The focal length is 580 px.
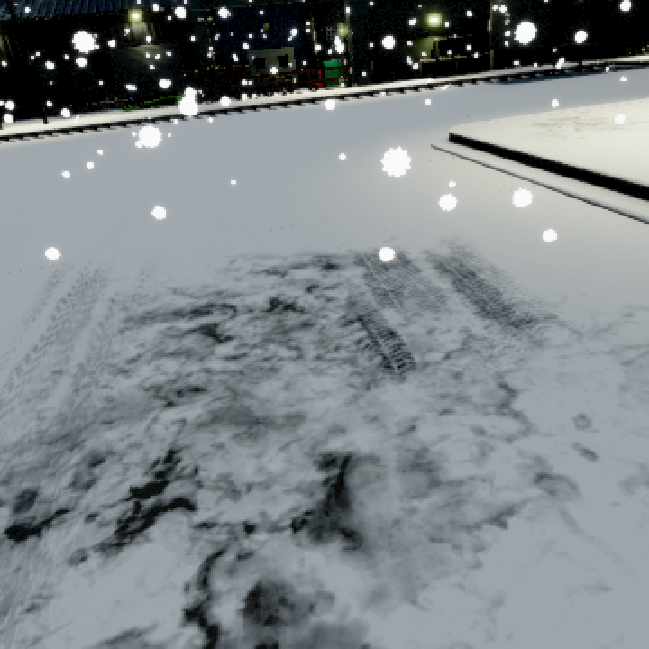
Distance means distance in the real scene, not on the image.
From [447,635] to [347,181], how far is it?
858cm

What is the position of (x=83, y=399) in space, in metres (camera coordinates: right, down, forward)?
(-1.67, 0.51, 4.22)

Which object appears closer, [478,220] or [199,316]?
[199,316]

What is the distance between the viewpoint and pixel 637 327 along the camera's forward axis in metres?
4.02

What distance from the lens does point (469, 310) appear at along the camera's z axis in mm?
4649

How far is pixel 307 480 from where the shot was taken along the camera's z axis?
3.08m

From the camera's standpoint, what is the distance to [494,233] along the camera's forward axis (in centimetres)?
637

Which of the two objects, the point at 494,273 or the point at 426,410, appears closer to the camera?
the point at 426,410

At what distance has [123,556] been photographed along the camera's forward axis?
110 inches

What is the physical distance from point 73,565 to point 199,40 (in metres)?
38.4

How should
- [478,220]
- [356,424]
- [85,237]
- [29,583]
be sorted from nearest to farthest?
[29,583] → [356,424] → [478,220] → [85,237]

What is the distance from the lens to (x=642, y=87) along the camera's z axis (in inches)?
718

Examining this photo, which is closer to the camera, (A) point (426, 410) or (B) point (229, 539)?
(B) point (229, 539)

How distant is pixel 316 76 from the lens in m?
36.8

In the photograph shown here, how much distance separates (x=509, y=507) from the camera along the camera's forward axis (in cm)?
270

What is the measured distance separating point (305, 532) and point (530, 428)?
1378 mm

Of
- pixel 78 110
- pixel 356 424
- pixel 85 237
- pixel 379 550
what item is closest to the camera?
pixel 379 550

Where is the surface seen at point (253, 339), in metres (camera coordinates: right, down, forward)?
(-0.56, 0.11, 4.70)

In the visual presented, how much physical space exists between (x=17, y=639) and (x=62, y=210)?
9.30 m

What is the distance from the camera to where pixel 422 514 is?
2738mm

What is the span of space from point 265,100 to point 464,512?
94.5 ft

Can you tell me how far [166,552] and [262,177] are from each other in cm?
926

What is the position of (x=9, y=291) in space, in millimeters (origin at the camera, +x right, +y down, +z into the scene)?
(-3448, -385, 6677)
